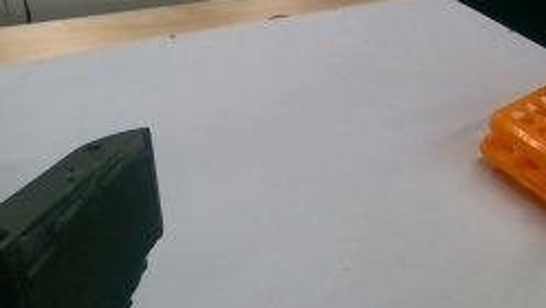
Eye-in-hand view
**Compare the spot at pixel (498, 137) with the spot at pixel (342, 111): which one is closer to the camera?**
spot at pixel (498, 137)

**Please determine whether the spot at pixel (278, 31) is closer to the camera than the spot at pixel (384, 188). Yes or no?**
no

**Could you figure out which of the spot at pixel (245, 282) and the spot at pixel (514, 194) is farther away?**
spot at pixel (514, 194)

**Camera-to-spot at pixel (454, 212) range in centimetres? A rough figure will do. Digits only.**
31

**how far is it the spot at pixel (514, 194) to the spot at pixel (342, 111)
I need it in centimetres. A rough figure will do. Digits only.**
15

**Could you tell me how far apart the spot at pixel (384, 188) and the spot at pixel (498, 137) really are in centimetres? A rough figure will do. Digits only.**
10

